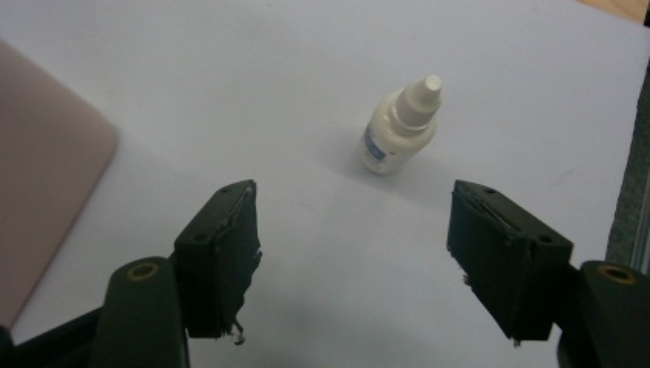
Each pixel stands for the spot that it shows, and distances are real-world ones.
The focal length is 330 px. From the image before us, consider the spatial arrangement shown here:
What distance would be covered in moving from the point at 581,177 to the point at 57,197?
30.2cm

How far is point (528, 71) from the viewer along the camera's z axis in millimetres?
223

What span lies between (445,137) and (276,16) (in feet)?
0.447

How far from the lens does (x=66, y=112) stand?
15.8 centimetres

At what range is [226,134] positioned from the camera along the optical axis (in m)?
0.203

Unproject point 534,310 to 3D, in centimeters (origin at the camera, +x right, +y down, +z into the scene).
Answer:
(4.4, 2.7, 6.9)

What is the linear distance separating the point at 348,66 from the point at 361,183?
3.05 inches

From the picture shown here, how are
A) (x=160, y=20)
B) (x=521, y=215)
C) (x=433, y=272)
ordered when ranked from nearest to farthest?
1. (x=521, y=215)
2. (x=433, y=272)
3. (x=160, y=20)

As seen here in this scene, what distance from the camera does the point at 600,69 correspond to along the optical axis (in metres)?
0.227

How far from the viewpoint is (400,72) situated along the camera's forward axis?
218mm

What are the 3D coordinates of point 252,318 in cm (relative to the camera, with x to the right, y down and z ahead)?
(-4.0, 7.4, 18.3)

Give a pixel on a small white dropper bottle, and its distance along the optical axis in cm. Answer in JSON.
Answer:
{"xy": [399, 128], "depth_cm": 14.7}

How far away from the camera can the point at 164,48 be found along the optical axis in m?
0.212

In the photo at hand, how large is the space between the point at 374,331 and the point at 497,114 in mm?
156

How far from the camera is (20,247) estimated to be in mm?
157

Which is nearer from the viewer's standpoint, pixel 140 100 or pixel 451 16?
pixel 140 100

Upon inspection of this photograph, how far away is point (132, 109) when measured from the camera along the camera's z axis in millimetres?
202

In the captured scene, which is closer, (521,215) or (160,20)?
(521,215)
